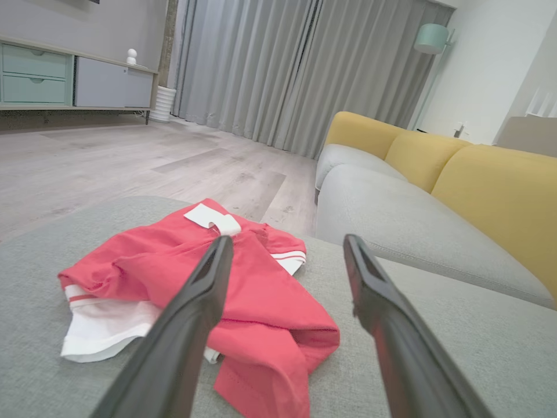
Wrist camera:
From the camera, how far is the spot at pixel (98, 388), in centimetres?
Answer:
17.2 centimetres
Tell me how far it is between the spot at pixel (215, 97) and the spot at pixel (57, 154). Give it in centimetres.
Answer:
240.9 centimetres
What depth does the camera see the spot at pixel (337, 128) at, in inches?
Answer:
109.9 inches
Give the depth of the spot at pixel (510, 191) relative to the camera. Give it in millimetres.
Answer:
996 millimetres
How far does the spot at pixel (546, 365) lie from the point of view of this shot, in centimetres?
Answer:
29.1 centimetres
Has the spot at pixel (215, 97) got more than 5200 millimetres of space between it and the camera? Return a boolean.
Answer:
false
